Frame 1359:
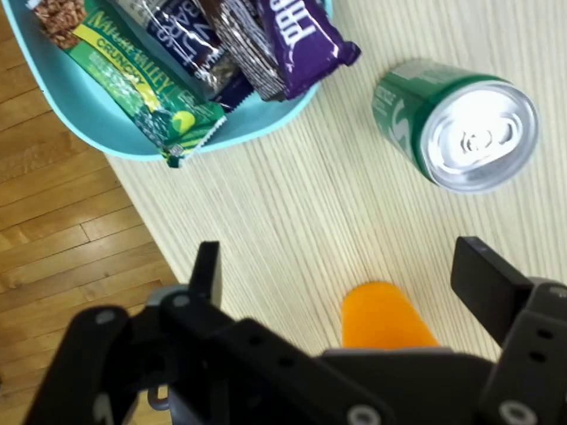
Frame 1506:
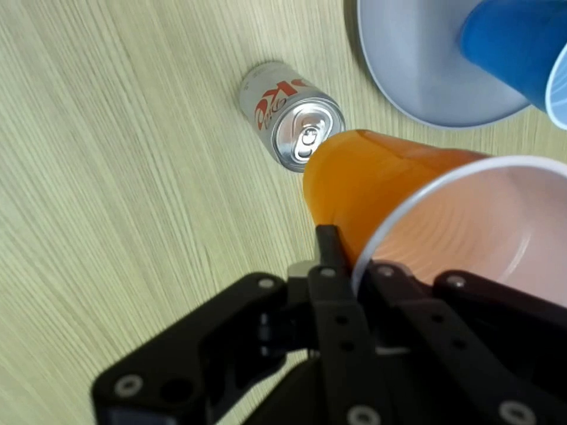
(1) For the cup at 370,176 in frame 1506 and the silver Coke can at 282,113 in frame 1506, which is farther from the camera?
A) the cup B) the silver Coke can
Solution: B) the silver Coke can
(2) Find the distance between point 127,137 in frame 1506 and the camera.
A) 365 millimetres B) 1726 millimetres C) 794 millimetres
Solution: A) 365 millimetres
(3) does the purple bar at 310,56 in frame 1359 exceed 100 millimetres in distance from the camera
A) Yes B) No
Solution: A) Yes
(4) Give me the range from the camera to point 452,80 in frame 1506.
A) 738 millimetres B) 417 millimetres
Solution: B) 417 millimetres
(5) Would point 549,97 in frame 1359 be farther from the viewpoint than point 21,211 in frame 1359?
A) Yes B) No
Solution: B) No
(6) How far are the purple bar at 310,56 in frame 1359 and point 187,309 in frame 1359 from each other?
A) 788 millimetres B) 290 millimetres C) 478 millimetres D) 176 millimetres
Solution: D) 176 millimetres
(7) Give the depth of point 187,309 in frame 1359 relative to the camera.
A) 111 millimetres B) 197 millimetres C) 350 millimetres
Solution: A) 111 millimetres
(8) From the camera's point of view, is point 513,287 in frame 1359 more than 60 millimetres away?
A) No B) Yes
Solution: B) Yes
